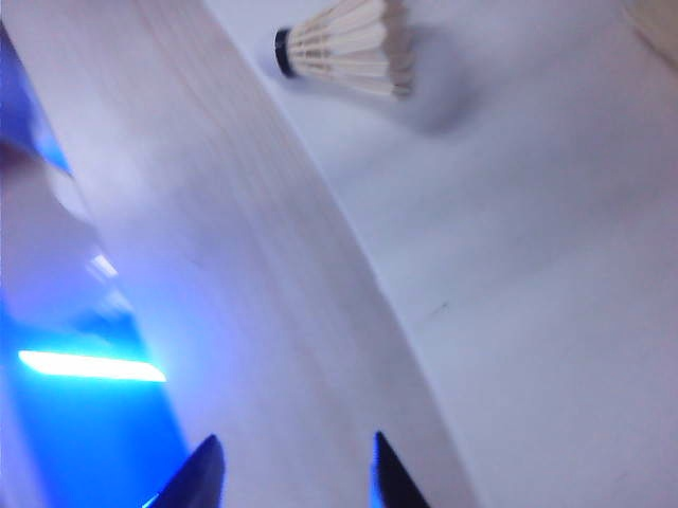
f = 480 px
Question: Work out how the tool tip must move in its own frame to touch the shuttlecock at (x=354, y=44). Use a full sentence.
Answer: I can touch the shuttlecock at (x=354, y=44) with my fingertips by moving 9 millimeters right, 42 millimeters up and 214 millimeters forward.

